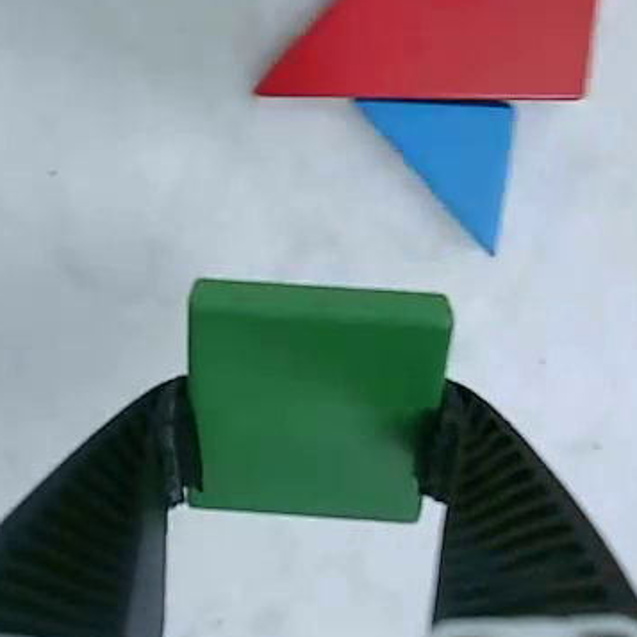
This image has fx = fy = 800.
How much is the width of the green square? No need to be exact.
Around 39mm across.

When you look at this picture and think about how far things are from the camera, which would you say is nearer, the green square or the small blue triangle?
It's the green square.

Not the pixel distance, the real one: how far is the small blue triangle seen at column 454, row 161 from the green square seen at column 318, row 398? No need to be exact.
My estimate is 72mm.

